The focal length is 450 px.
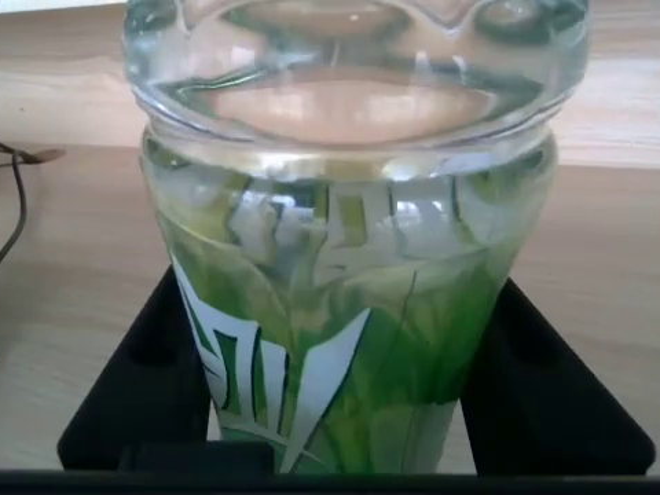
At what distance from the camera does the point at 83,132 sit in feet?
1.66

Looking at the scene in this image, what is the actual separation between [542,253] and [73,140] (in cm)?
50.8

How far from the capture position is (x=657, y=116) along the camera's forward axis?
35.1cm

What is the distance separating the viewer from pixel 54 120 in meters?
0.51

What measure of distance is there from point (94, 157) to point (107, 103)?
64 mm

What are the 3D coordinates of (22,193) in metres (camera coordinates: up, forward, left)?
(0.056, 0.436, 0.316)

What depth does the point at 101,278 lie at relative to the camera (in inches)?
12.37

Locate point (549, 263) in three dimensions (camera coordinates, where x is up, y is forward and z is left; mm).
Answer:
(-11, 310, -145)

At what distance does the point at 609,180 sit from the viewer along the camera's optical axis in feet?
1.22

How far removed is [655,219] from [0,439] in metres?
0.42

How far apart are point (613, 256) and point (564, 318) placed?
80 millimetres

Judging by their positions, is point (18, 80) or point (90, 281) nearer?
point (90, 281)

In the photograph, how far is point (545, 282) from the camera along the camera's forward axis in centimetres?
29.4

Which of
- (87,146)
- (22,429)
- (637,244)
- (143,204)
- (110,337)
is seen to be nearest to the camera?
(22,429)

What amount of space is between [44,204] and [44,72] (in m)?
0.17

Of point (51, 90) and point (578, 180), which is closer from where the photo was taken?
point (578, 180)

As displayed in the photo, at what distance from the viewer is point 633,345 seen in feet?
0.81

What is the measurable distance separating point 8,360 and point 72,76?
1.163ft

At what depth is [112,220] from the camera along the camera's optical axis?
39.1 cm

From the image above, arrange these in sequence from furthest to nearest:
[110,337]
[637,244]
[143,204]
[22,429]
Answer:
[143,204] > [637,244] > [110,337] > [22,429]

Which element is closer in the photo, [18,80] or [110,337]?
[110,337]

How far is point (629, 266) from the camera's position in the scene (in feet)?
0.99

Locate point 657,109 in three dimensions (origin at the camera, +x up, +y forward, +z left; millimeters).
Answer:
(102, 349, -241)
